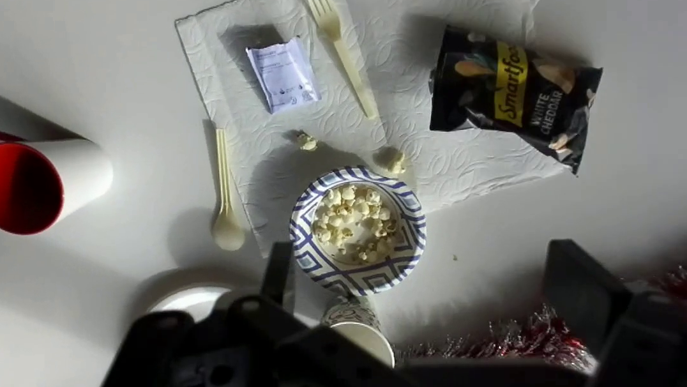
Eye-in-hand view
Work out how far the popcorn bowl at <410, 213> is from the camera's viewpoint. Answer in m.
Close to 0.516 m.
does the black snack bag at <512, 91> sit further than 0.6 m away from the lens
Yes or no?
No
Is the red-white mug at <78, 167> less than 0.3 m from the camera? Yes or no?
No
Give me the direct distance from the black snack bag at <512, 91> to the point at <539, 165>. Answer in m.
Estimated: 0.119 m.
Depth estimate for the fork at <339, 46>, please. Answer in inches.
Its depth is about 20.0 in.
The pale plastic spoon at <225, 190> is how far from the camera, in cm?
It's roughly 54.4 cm from the lens.
